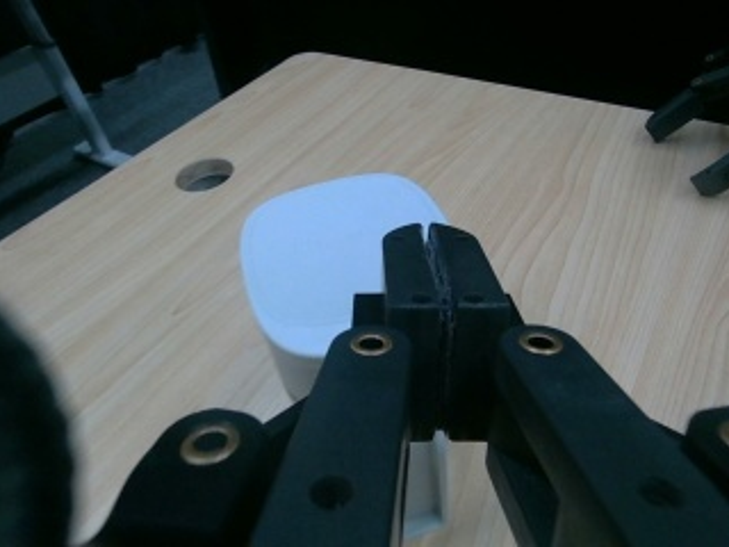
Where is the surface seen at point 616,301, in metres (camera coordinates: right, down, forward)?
(0.151, 0.017, 0.289)

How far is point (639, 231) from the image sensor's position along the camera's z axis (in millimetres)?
329

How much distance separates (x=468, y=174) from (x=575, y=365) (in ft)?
1.13

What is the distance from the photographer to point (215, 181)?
429 millimetres

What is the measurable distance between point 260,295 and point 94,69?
7.377ft

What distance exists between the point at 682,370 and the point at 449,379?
0.23 meters

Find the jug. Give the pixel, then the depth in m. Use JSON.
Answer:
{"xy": [329, 258], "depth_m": 0.150}

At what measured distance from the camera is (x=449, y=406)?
88 millimetres

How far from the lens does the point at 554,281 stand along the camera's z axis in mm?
306

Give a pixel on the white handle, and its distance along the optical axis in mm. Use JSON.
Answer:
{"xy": [422, 484], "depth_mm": 183}

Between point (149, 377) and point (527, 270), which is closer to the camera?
point (149, 377)

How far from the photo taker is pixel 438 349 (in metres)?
0.09

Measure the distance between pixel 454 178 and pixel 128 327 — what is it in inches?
10.14

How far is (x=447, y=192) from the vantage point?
1.251 feet

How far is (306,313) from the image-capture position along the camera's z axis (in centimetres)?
13.8

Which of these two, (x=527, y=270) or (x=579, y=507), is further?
(x=527, y=270)

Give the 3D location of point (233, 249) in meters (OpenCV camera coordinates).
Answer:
(-0.094, -0.017, 0.363)

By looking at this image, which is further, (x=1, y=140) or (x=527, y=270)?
(x=1, y=140)

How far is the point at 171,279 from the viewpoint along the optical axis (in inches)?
13.67
